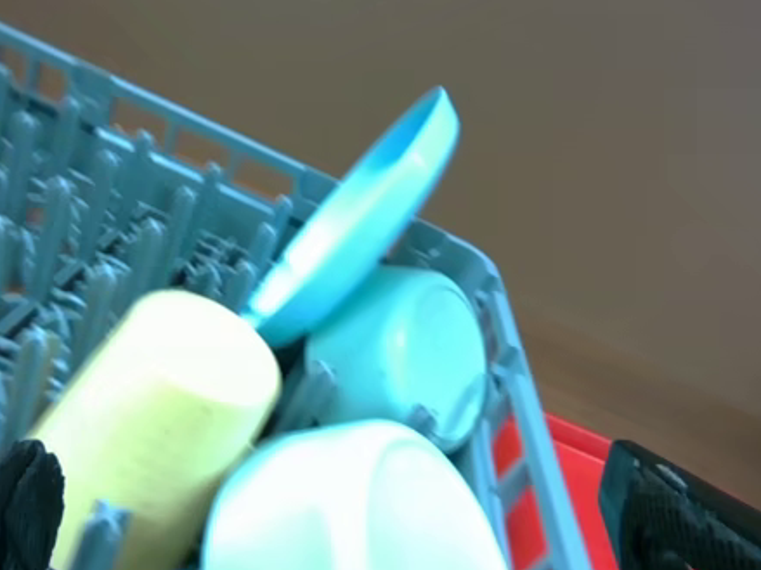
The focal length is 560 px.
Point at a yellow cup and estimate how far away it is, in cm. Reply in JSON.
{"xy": [155, 420], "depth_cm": 17.4}
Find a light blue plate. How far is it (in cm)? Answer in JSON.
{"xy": [352, 229], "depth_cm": 25.5}
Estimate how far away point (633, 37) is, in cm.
50.3
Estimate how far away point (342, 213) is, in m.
0.388
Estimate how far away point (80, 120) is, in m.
0.413
